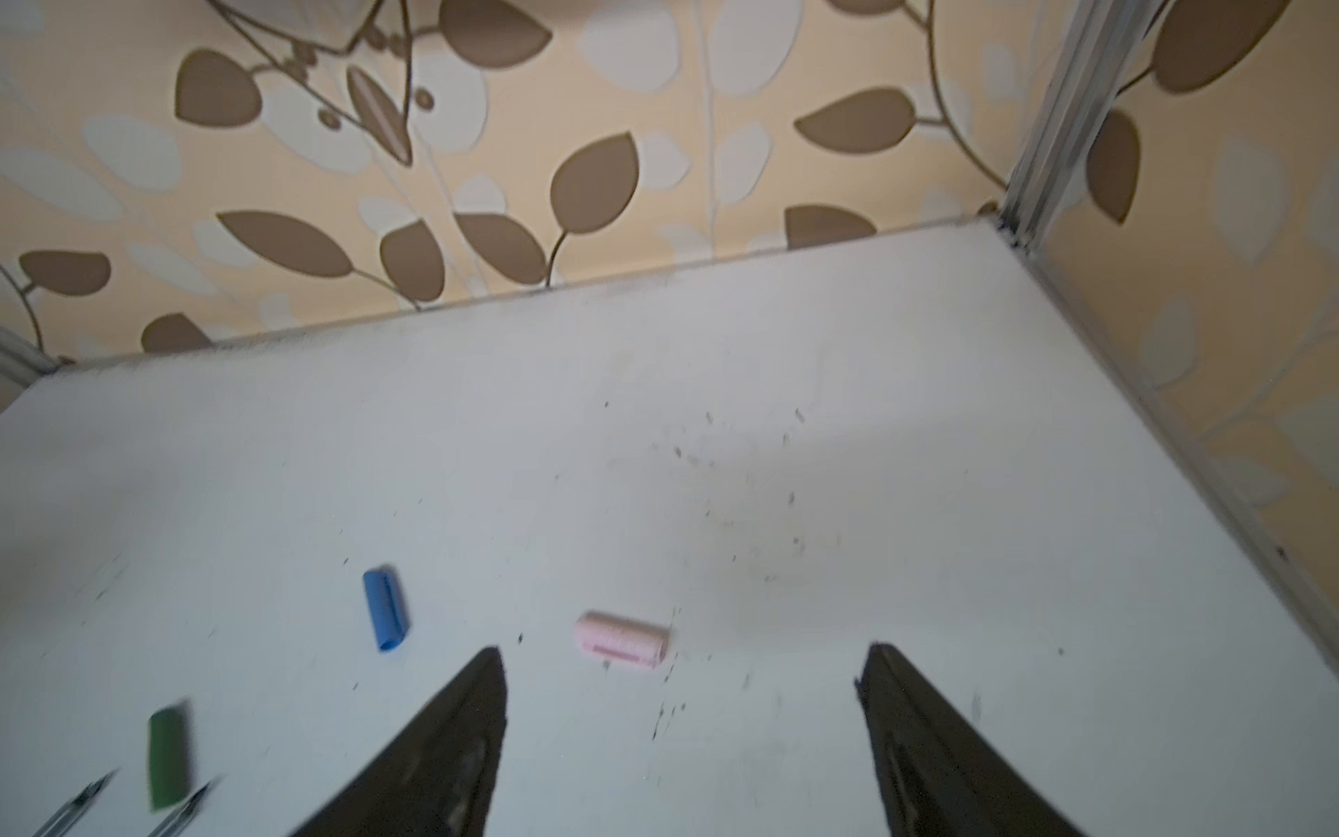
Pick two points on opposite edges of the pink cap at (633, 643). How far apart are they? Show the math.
Actual size ≈ 6.1 cm
Edges: (574, 629), (667, 651)
Apparent size = √((667 − 574)² + (651 − 629)²) = 96 px
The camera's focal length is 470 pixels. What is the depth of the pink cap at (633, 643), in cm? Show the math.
Depth = focal length × actual size ÷ apparent size = 470 × 6.1 ÷ 96 = 29.9 cm
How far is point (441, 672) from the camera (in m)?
0.29
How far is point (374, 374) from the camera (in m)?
0.47
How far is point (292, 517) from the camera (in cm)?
38.3
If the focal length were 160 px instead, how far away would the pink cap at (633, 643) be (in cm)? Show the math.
Depth = focal length × actual size ÷ apparent size = 160 × 6.1 ÷ 96 = 10.2 cm
